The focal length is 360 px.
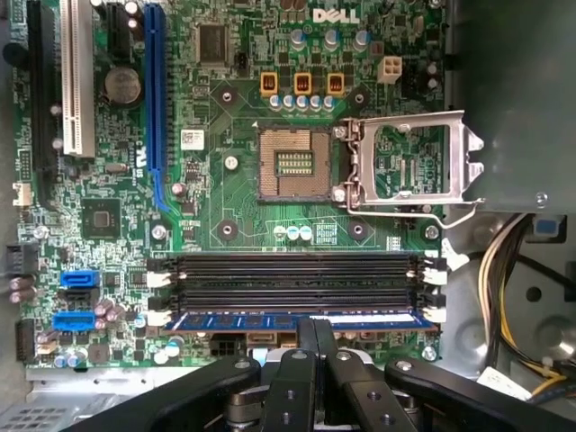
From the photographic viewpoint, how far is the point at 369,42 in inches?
7.76

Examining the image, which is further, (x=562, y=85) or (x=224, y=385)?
(x=562, y=85)

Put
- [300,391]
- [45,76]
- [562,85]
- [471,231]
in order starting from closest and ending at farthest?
[300,391] → [562,85] → [45,76] → [471,231]

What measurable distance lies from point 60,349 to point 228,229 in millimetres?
120

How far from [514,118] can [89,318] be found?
24.0cm

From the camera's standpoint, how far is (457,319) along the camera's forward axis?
220 mm

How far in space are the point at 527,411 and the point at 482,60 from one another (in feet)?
0.546

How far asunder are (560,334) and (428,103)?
168 mm

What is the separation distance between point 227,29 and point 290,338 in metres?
0.176

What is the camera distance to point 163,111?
19.5 cm

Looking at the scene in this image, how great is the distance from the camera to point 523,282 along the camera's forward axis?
0.219m

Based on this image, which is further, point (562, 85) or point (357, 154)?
point (357, 154)

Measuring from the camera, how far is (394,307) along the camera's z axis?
0.662ft

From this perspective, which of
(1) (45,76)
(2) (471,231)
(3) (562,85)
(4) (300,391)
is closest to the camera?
(4) (300,391)

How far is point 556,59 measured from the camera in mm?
132

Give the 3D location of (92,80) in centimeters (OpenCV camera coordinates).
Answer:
(-10.8, -7.7, 19.3)

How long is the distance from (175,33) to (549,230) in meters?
0.252

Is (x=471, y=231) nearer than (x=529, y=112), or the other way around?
(x=529, y=112)

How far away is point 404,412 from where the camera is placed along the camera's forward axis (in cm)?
8.3

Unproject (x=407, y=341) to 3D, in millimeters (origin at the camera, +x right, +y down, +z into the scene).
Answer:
(70, 72, 211)

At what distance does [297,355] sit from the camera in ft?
0.392

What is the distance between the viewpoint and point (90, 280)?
0.198 meters

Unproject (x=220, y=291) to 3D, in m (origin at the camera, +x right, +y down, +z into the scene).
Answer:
(-0.038, 0.040, 0.200)
